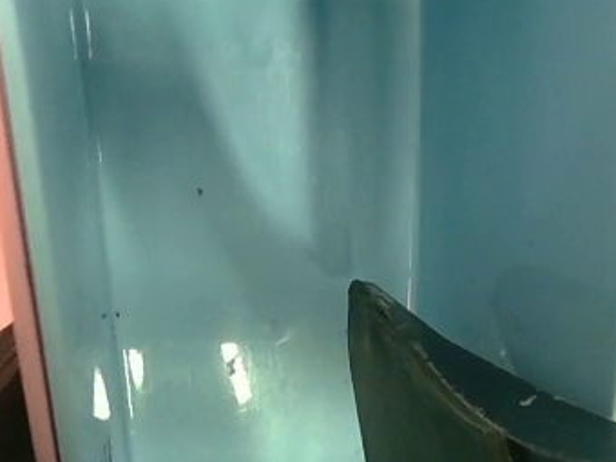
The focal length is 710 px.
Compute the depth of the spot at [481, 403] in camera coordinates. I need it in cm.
Approximately 8.7 cm.

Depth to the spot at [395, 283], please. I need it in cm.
Approximately 16.1 cm.

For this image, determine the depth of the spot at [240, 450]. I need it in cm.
Approximately 16.3 cm.

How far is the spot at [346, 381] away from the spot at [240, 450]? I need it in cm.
Approximately 2.9 cm.

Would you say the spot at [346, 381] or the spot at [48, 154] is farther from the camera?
The spot at [346, 381].

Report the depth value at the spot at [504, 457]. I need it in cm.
Approximately 6.8 cm.

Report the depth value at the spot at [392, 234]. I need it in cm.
Approximately 15.5 cm.

